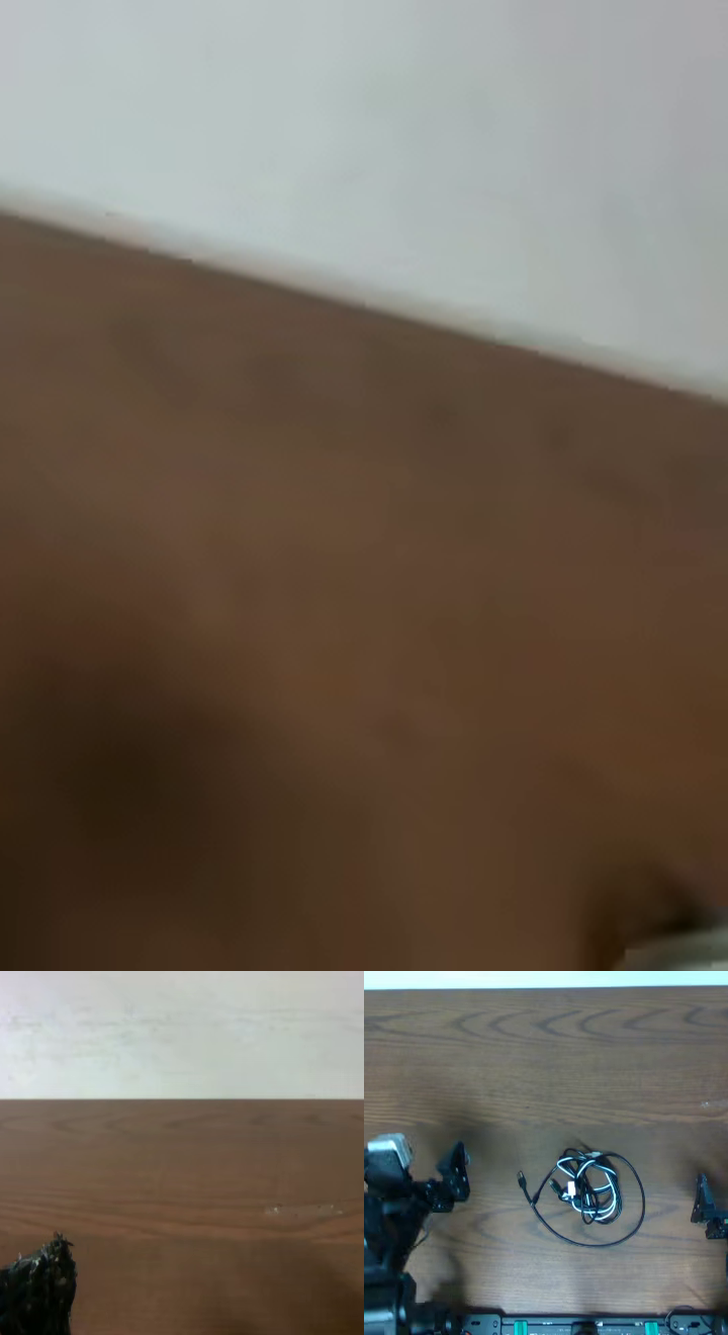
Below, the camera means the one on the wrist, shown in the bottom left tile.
the pale scuff at (301, 1211) distance along gripper axis:
21.9cm
lateral gap to the pale scuff at (301, 1211):
7.2cm to the right
